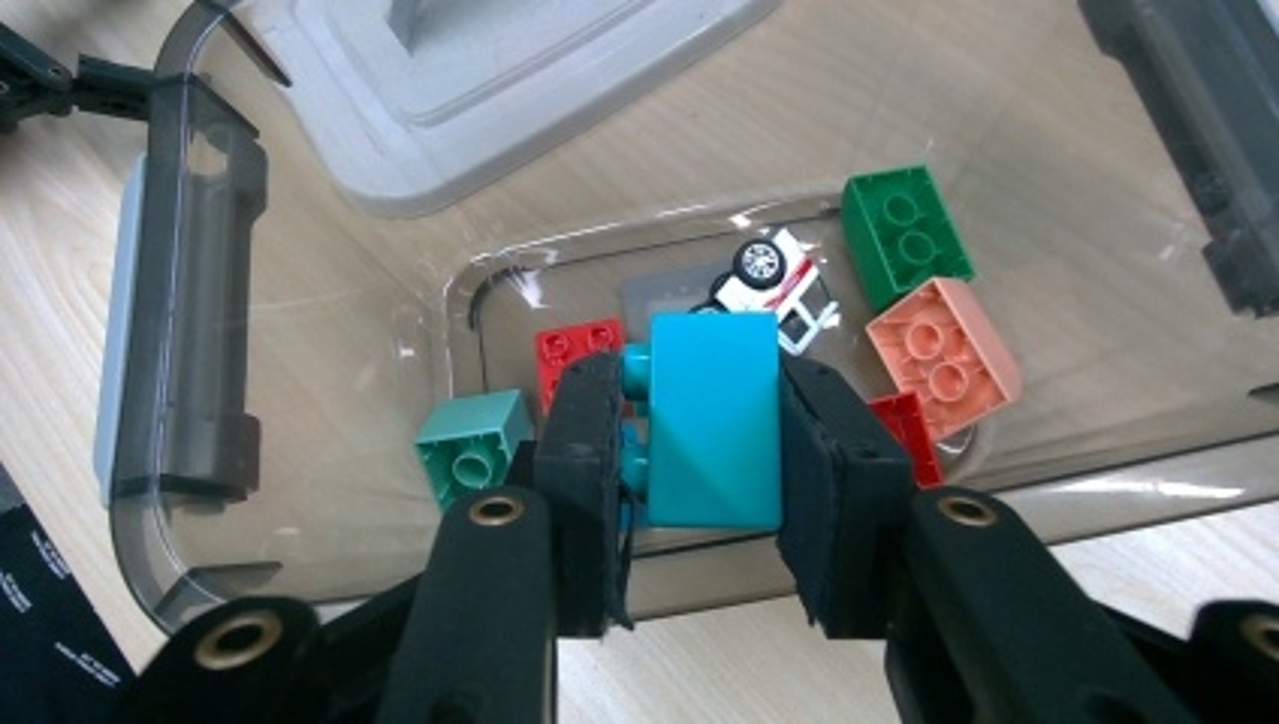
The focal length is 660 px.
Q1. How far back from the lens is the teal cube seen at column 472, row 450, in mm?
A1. Around 218 mm.

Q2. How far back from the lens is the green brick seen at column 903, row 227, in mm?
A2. Around 236 mm.

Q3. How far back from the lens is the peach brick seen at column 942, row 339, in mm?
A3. Around 219 mm.

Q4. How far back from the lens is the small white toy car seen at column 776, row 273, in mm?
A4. Around 213 mm.

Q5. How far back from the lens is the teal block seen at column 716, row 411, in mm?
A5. Around 94 mm.

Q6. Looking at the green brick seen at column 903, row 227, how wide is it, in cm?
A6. Around 3.6 cm.

